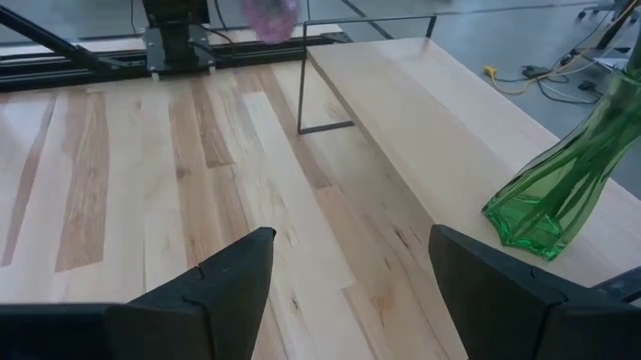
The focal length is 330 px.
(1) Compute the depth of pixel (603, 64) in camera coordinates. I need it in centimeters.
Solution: about 270.0 cm
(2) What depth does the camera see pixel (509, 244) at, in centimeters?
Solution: about 24.1 cm
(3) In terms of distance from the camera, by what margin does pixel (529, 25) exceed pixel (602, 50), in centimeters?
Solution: about 59.7 cm
